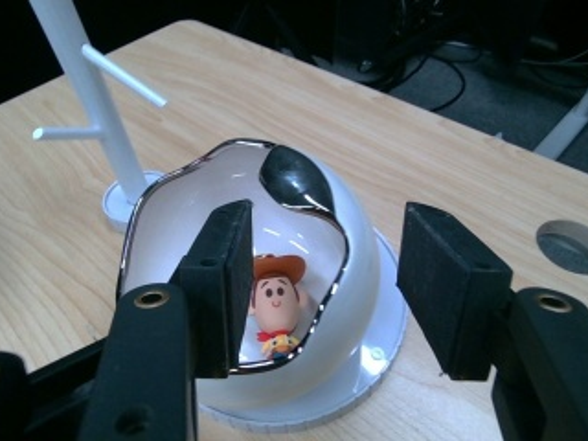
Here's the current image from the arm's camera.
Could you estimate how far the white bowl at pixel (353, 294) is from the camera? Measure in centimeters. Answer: 16.5 centimeters
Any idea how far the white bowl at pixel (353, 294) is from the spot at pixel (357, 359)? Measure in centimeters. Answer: 8.1 centimeters
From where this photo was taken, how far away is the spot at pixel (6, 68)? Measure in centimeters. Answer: 77.1 centimeters
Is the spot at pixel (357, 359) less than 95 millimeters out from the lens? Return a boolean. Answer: False
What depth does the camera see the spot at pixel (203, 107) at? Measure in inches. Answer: 16.6 inches
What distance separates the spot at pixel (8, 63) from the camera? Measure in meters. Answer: 0.773 meters
